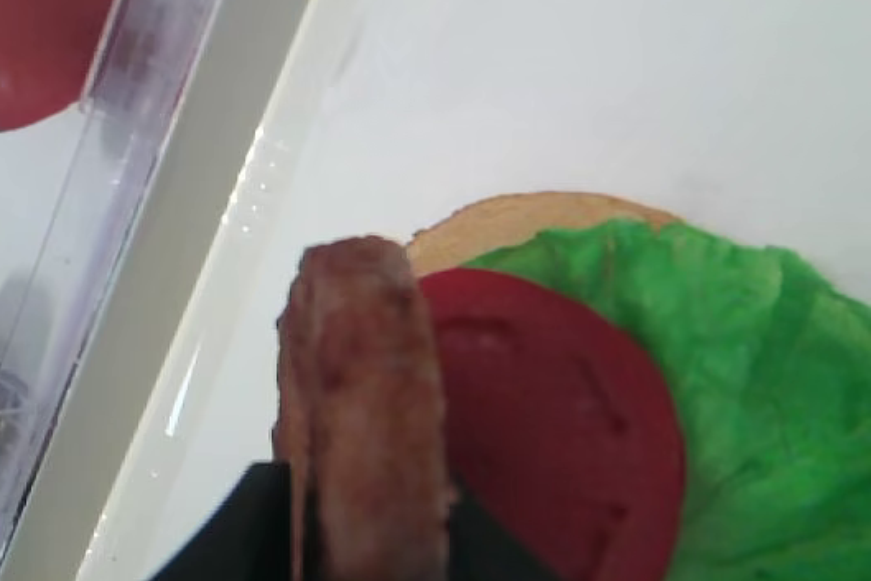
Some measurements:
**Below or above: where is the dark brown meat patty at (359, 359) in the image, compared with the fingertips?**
above

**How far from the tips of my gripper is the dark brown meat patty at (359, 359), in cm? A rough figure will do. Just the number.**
4

